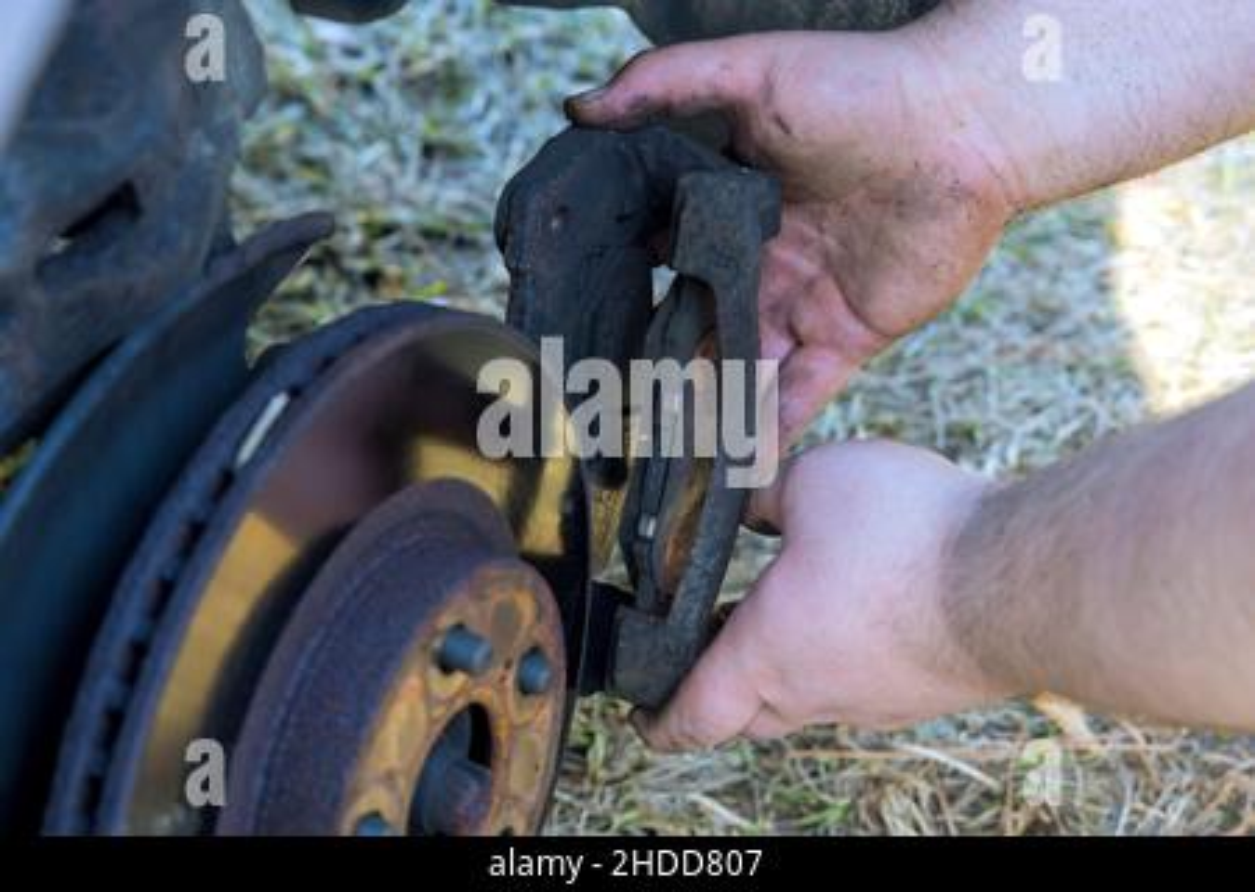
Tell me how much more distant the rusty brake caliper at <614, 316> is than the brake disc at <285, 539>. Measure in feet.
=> 0.8 feet
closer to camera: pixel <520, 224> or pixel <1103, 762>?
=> Pixel <520, 224>
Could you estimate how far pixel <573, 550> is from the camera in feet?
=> 4.0 feet
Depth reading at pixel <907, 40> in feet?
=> 4.4 feet
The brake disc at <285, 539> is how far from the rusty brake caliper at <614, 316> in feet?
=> 0.9 feet
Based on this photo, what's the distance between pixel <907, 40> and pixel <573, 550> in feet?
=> 1.0 feet
